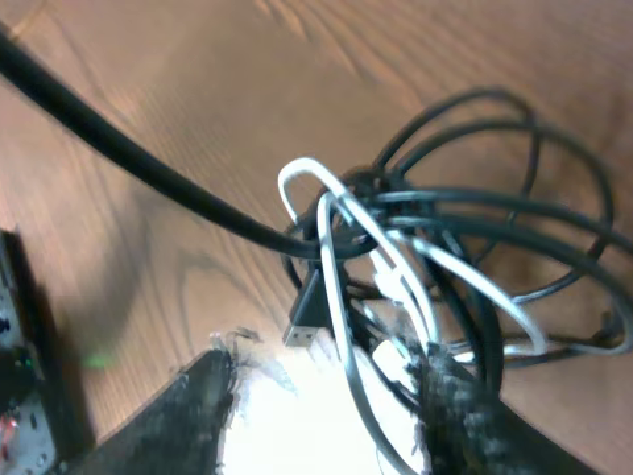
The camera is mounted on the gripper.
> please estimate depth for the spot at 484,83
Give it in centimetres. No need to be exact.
30 centimetres
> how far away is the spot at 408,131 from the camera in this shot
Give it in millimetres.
310 millimetres
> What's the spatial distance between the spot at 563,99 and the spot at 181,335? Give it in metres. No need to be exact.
0.33 metres
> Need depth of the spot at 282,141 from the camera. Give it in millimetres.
363 millimetres
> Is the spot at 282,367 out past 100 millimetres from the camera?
Yes
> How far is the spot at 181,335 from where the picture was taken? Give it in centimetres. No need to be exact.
35 centimetres
